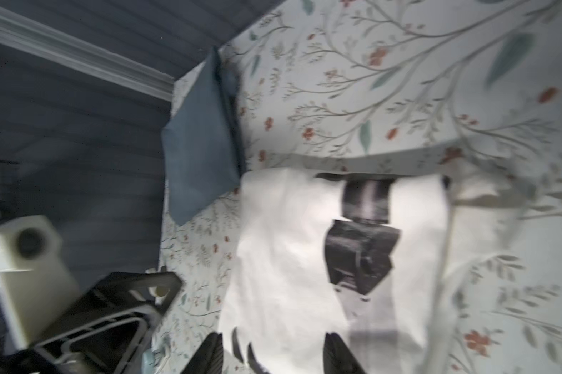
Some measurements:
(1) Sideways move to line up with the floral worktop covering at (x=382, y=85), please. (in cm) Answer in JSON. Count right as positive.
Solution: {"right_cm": 9.6}
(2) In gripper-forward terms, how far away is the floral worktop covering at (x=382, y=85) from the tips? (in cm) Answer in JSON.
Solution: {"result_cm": 16.6}
